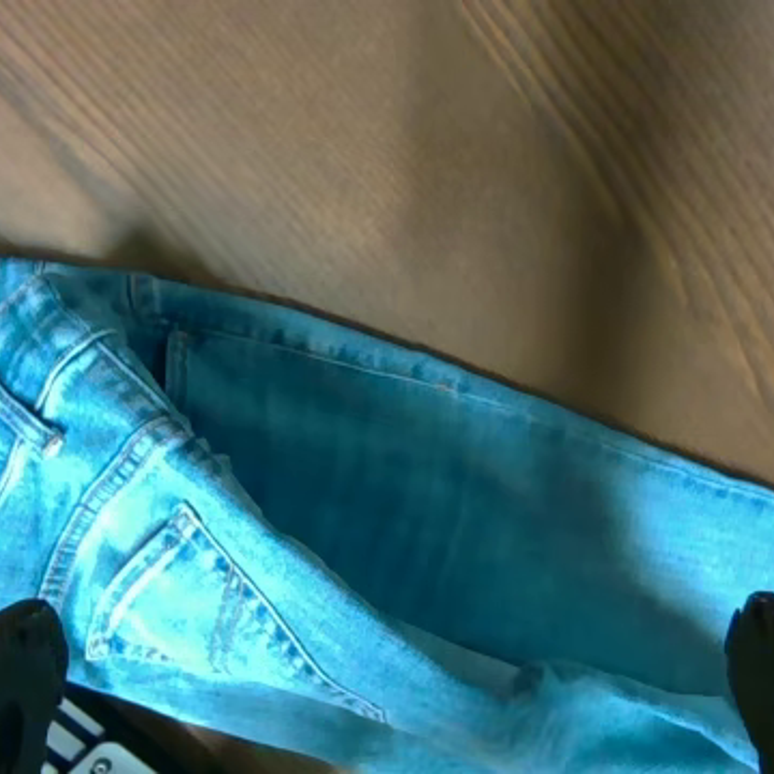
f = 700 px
**How far does the TCP still need to travel forward to reach the level of the jeans at [381, 568]? Roughly is fine. Don't use digits.**
twenty-four centimetres

**what sideways move puts the gripper in line with the jeans at [381, 568]? Roughly is fine. Don't use digits.**
left one centimetre

